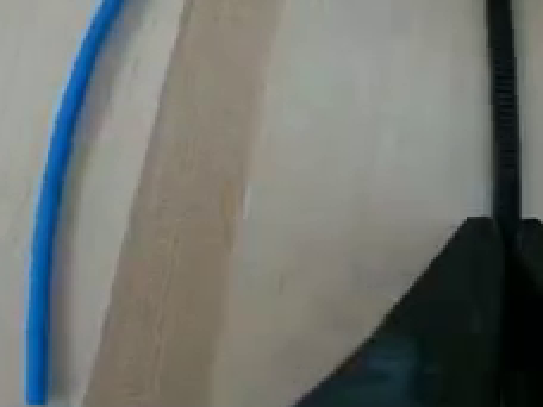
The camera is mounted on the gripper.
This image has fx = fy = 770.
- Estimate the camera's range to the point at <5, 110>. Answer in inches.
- 4.5 in
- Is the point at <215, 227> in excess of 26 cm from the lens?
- nope
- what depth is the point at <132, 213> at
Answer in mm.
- 113 mm
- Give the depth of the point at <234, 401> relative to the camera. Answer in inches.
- 4.4 in
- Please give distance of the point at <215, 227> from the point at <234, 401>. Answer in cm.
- 2.4 cm
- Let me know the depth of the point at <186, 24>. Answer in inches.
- 4.5 in
